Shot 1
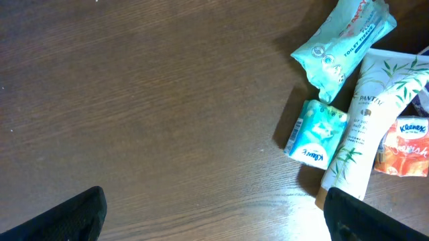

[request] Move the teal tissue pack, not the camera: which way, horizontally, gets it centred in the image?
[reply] left
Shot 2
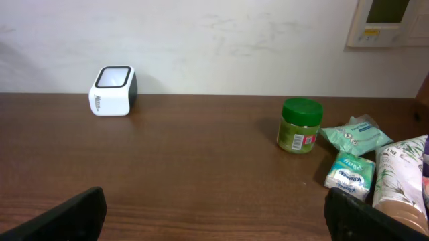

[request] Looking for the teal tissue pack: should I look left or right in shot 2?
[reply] right
